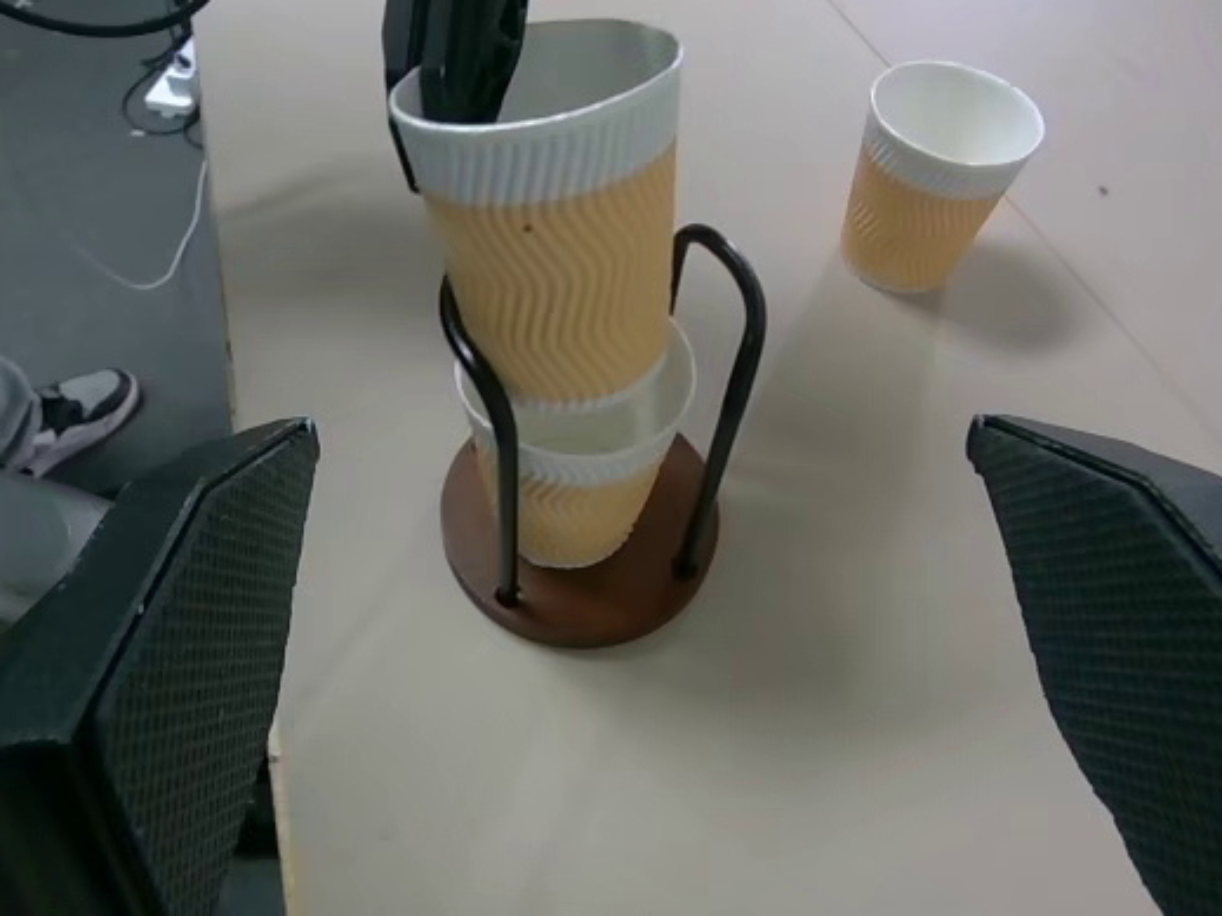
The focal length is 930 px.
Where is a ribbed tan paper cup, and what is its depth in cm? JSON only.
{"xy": [952, 133], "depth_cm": 40.8}
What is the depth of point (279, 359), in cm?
39.7
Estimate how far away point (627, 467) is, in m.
0.272
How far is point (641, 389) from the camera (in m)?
0.259
